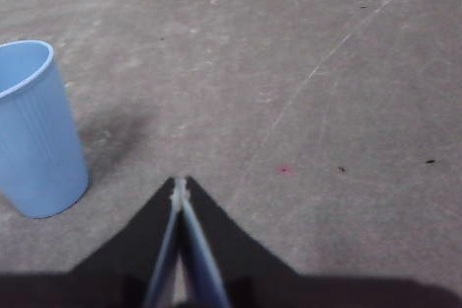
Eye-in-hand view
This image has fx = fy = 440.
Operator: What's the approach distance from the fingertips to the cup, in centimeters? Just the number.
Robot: 12.6
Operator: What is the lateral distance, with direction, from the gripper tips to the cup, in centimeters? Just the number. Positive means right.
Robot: -9.9
